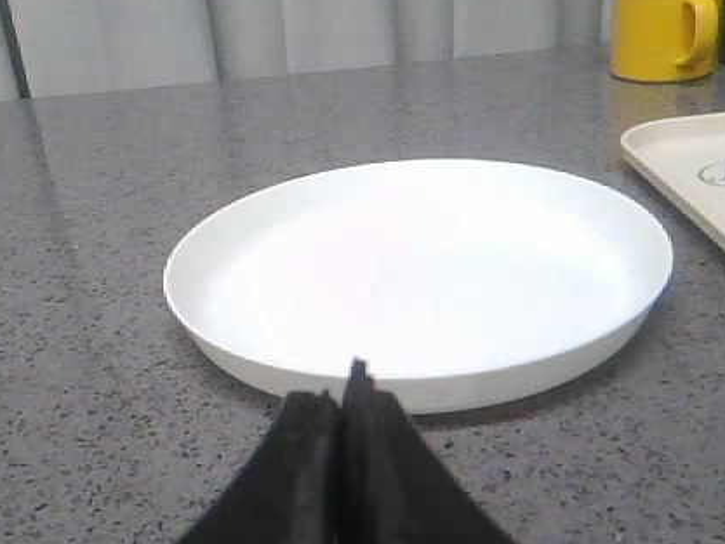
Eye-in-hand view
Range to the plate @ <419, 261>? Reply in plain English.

0.350 metres from the camera.

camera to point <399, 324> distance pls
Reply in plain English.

Depth: 0.305 metres.

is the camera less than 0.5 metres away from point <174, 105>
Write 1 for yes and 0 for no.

0

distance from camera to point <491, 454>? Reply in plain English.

About 0.239 metres.

